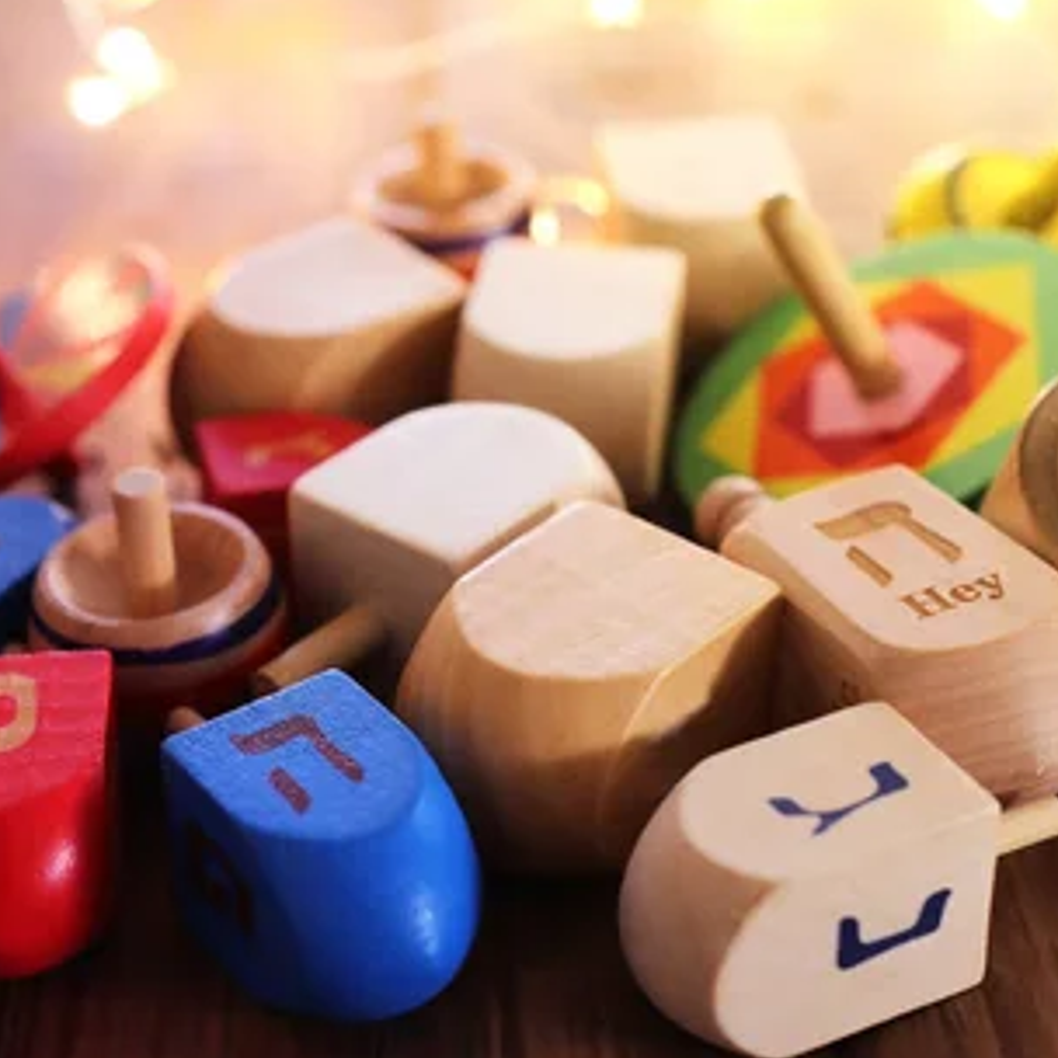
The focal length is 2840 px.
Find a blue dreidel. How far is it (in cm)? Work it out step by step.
Position in the image: (321, 854)
Opposite edges: (231, 711), (419, 1004)
Apparent span = √((419 - 231)² + (1004 - 711)²) = 348 px
Real span ≈ 3.7 cm
Depth = focal length · real span / apparent span = 2840 · 3.7 / 348 = 30.2 cm
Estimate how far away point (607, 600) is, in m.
0.321
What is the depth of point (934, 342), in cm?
37.7
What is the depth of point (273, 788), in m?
0.304
